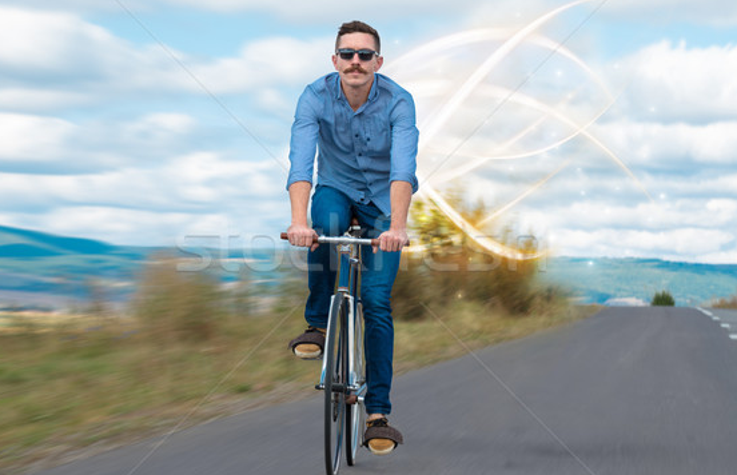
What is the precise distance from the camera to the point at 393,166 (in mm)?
4657

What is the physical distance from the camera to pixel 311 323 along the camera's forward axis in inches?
203

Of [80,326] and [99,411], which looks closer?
[99,411]

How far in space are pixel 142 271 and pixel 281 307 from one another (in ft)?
8.44

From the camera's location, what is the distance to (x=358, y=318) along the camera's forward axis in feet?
16.6

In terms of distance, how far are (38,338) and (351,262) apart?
5597 millimetres

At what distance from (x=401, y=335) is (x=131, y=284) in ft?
14.8

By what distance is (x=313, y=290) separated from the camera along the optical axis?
201 inches

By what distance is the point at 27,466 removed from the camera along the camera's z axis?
4.93 meters

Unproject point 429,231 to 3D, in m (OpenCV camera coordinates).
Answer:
(1.10, -0.11, 16.21)

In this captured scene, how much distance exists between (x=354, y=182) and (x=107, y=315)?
18.6 ft

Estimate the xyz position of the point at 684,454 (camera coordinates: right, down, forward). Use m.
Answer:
(1.78, 1.22, 5.06)

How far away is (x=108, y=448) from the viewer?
17.5 ft

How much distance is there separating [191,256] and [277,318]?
1.93m

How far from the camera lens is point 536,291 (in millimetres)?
18304

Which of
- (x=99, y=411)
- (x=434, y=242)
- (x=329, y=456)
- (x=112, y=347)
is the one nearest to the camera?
(x=329, y=456)

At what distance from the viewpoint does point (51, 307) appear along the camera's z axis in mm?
9457

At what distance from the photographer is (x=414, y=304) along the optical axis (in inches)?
600

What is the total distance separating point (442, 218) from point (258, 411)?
399 inches

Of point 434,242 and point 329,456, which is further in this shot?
point 434,242

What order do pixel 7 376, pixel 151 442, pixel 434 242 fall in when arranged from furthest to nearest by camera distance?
1. pixel 434 242
2. pixel 7 376
3. pixel 151 442

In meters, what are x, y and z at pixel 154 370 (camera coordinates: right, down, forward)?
(-2.02, 1.25, 8.44)

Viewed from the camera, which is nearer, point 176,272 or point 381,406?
point 381,406
